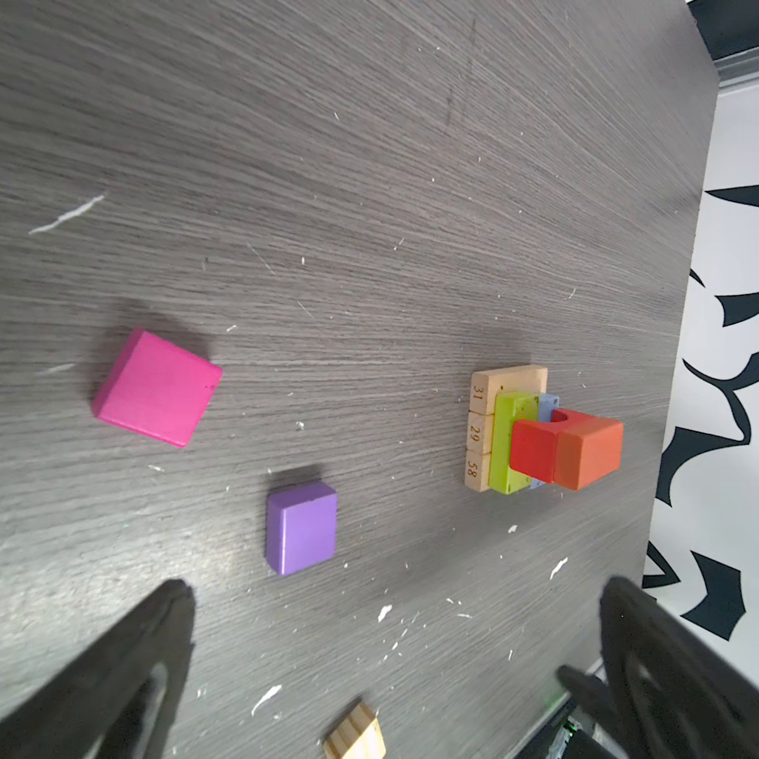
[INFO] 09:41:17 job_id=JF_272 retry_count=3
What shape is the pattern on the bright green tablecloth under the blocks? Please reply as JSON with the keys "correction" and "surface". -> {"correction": "There is no green tablecloth under the blocks.", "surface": "bare grey-brown surface with a wood-grain look"}
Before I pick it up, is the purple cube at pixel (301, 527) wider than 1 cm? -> Yep.
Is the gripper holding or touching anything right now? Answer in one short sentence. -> No, there is nothing in the gripper's grasp.
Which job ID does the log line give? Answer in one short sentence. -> The job ID in the log line is JF_272.
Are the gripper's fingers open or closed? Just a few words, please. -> Open, fingers apart
